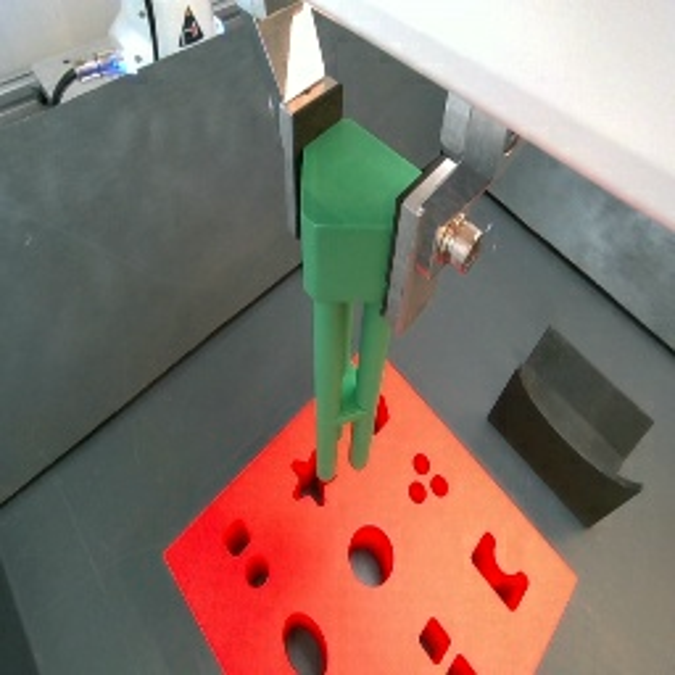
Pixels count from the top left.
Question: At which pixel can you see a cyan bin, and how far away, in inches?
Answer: not visible

Question: The surface at <591, 565> is how far from the camera in inches? Number only.
Answer: 14.8

Question: At which pixel can you see a bright green peg, and how far away, in inches?
Answer: <349, 278>, 5.6 in

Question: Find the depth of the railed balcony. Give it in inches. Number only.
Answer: not in view

